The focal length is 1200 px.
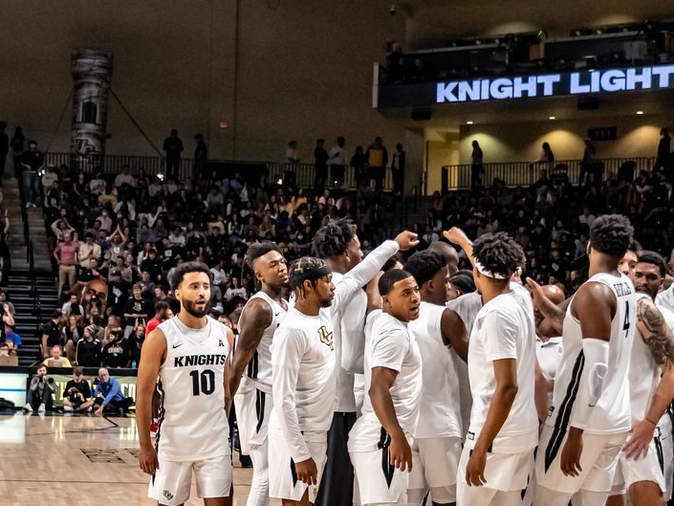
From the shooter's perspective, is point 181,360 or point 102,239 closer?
point 181,360

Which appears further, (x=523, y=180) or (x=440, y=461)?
(x=523, y=180)

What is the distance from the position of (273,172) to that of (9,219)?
731 cm

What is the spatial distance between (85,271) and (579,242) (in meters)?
9.37

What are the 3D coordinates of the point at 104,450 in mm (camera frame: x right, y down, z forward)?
(-2613, 2217, 13328)

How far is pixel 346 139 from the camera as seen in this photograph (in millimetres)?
31766

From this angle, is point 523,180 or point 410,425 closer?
point 410,425

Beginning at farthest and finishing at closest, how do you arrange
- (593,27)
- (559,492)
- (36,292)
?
(593,27) → (36,292) → (559,492)

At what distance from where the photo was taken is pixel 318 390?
18.4 feet

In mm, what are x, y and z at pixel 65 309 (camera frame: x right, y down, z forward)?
(-4522, 935, 19764)

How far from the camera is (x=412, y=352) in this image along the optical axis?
216 inches

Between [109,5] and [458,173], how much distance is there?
31.8ft

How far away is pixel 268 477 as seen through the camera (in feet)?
20.8

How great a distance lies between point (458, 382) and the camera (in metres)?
5.97

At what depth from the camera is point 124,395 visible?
18.0m

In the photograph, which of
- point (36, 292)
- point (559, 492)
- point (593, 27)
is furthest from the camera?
point (593, 27)

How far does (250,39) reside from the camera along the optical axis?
102 ft

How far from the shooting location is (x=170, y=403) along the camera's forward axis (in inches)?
237

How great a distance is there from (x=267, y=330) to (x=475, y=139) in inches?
992

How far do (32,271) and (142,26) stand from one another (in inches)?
340

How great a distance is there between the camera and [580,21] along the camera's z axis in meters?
29.4

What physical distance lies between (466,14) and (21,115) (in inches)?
441

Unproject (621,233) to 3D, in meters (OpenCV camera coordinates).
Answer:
(1.31, -0.09, 5.69)
